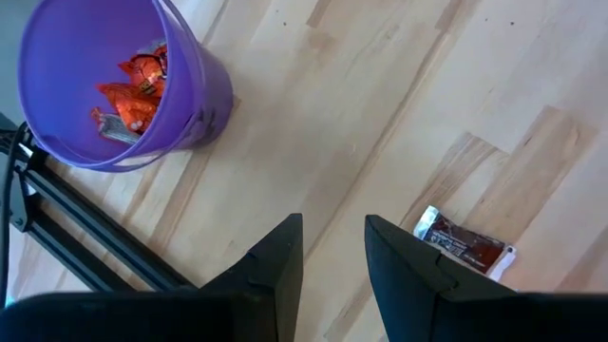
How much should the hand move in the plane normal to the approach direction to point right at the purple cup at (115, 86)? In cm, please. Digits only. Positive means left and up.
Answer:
[20, 3]
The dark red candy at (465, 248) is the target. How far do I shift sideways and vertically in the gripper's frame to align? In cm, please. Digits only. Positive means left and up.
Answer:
[-12, -9]
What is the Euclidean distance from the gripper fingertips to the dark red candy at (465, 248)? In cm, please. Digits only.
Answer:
20
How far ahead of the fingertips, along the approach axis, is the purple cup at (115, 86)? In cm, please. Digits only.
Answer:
21
